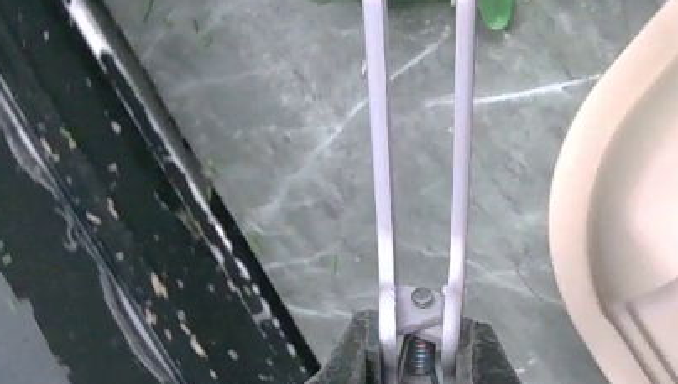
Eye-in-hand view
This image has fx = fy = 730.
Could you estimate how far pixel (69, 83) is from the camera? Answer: 367 millimetres
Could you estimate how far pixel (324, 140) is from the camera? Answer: 322 millimetres
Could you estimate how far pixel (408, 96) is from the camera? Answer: 307 millimetres
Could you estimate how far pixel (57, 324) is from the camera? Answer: 379 millimetres
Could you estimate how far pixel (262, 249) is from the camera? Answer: 338 millimetres
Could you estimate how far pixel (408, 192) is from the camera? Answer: 309 millimetres
